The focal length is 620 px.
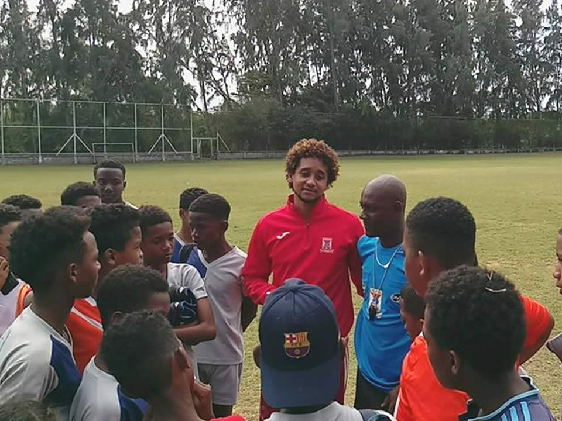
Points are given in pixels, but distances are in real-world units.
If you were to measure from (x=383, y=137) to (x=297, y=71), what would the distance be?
1081cm

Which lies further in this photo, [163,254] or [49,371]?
[163,254]

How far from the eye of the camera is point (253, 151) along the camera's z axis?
184ft

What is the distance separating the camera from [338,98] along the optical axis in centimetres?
6330

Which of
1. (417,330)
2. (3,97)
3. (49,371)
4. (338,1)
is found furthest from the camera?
(338,1)

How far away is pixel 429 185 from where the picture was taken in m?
25.6

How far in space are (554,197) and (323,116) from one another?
129 feet

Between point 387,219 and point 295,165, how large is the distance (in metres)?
0.97

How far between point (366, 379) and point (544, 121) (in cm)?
7136

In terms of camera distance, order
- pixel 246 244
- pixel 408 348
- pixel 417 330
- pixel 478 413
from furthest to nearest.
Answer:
1. pixel 246 244
2. pixel 408 348
3. pixel 417 330
4. pixel 478 413

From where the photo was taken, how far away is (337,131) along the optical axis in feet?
193

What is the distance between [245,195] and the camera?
71.8 feet

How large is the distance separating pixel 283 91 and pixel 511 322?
6193 cm

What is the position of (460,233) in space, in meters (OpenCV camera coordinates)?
(0.78, 0.10, 2.69)

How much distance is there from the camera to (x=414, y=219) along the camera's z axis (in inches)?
107

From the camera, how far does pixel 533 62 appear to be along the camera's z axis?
74.1 meters

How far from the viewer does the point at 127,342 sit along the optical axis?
6.52 feet

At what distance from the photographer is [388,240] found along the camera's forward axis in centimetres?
360

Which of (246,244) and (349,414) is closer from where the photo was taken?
(349,414)

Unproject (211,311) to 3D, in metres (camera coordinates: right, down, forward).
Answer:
(-0.38, 0.55, 3.39)

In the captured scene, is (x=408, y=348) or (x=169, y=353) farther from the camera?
(x=408, y=348)

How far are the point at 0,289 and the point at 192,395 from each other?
175cm

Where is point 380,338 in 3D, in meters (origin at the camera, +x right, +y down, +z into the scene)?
(0.55, 0.71, 3.41)
